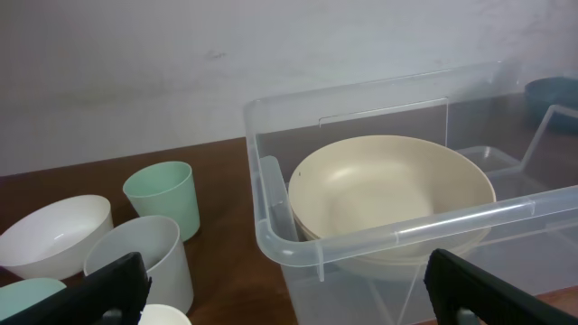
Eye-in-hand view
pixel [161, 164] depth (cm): 37
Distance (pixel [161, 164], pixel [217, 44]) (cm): 28
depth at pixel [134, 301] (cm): 9
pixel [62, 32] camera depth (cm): 49
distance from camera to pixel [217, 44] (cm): 54
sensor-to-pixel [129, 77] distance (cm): 54
